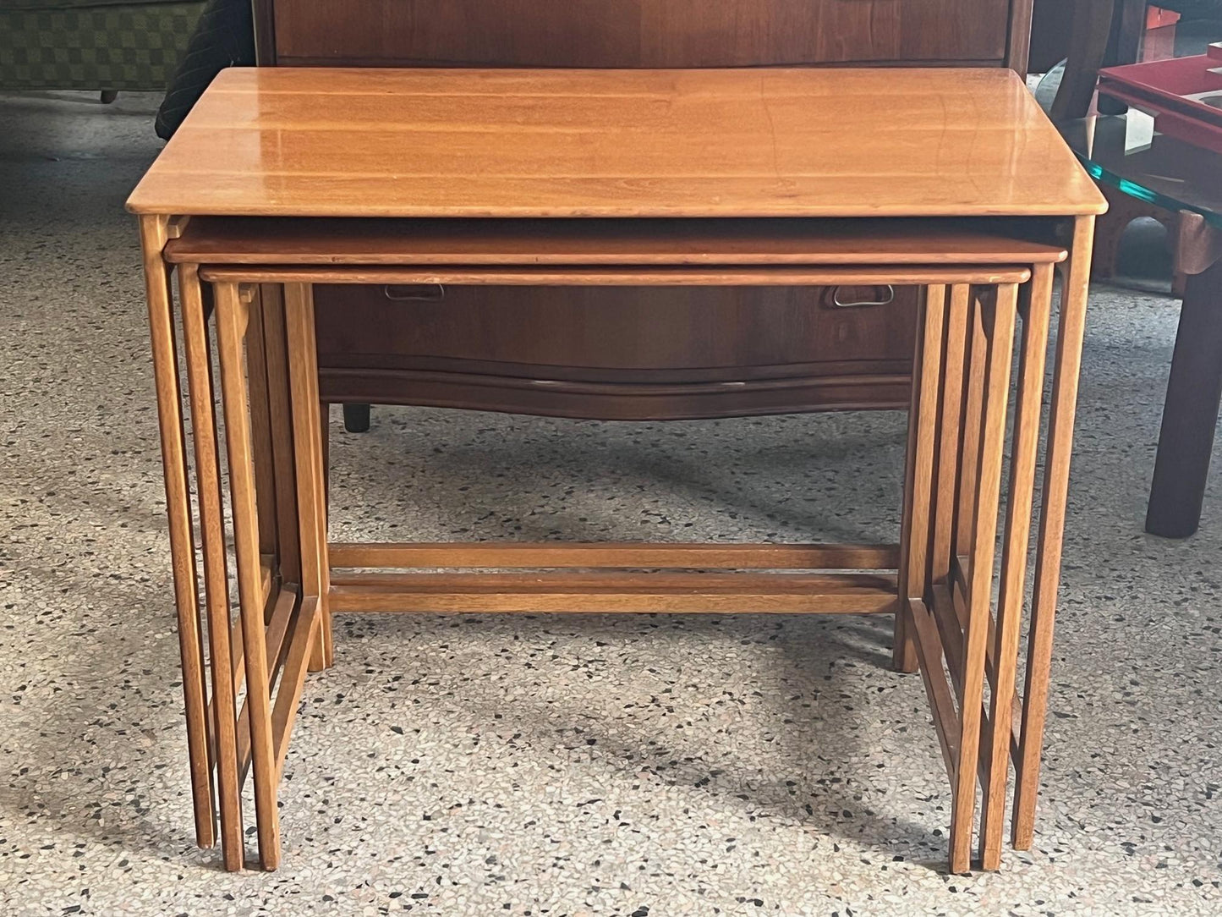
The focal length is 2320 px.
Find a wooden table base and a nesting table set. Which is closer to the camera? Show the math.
Wooden table base: at (615, 577), depth ≈ 176.6 cm
Nesting table set: at (620, 222), depth ≈ 141.6 cm
Compare the depths: 141.6 < 176.6
Answer: nesting table set
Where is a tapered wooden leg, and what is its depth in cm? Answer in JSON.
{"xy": [180, 515], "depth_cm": 143.2}
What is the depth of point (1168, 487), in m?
1.948
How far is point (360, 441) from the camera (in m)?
2.178
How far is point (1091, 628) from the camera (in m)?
1.817
